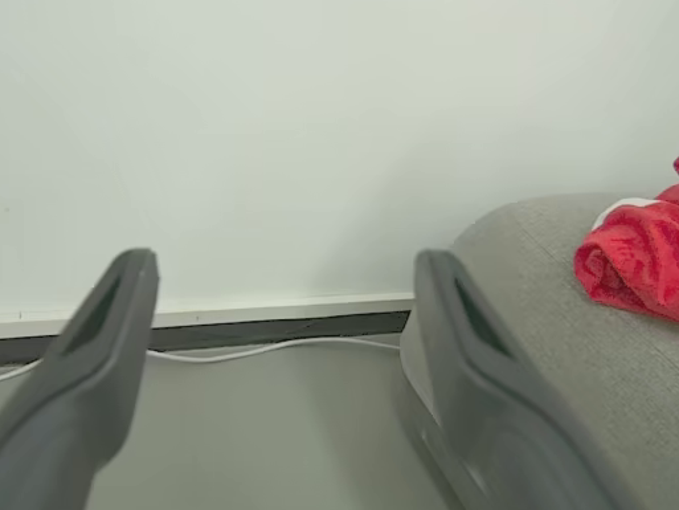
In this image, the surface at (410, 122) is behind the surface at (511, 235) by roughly ten centimetres.
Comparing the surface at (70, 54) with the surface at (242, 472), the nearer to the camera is the surface at (70, 54).
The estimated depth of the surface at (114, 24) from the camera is fifty centimetres.
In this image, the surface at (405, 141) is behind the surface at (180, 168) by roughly ten centimetres.
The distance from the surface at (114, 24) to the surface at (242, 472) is forty-three centimetres.
